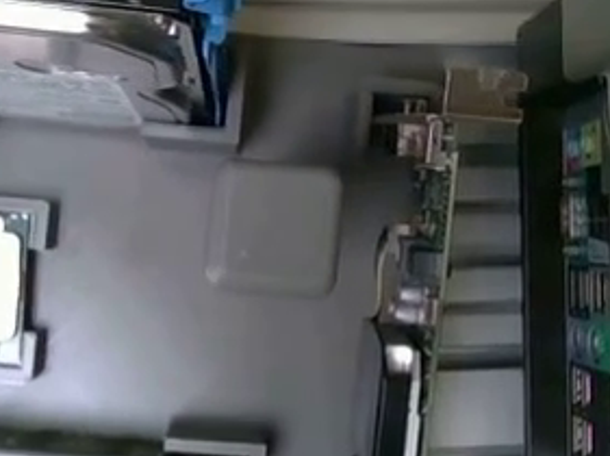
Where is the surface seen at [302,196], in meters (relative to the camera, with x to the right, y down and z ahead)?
(0.000, -0.007, 0.184)

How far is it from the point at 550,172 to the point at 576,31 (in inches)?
2.56

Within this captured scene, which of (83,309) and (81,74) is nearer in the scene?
(81,74)

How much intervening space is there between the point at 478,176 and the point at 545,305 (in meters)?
0.055

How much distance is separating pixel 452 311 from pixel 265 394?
79mm

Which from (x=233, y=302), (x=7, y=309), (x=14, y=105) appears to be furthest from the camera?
(x=233, y=302)

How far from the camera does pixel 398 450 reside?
0.814ft

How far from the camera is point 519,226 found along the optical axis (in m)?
0.333

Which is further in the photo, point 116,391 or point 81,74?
point 116,391

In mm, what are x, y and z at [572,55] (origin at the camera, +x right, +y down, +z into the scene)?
(87, -56, 276)

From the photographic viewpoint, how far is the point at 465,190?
1.092 feet

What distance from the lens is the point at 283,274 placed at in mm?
184

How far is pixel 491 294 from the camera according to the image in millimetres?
333

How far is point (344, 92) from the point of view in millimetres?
330

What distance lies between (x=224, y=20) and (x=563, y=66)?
0.483 ft

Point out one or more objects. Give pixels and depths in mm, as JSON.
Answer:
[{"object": "gpu", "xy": [404, 326], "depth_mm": 259}, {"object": "RAM stick", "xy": [53, 444], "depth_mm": 308}]

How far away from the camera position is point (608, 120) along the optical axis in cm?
28.2

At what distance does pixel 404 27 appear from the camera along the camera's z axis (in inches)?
13.24
